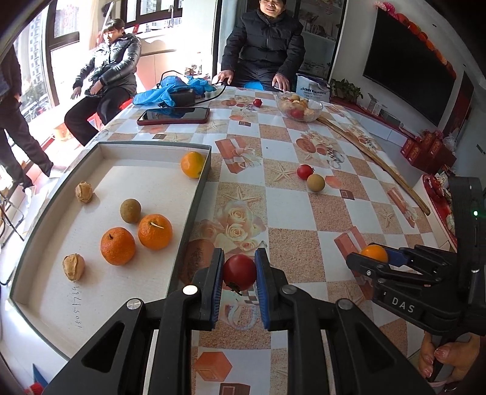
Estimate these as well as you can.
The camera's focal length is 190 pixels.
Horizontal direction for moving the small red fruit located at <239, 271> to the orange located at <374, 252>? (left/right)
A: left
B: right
B
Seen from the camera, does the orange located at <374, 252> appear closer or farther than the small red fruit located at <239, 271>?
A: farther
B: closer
A
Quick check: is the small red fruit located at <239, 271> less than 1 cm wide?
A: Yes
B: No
B
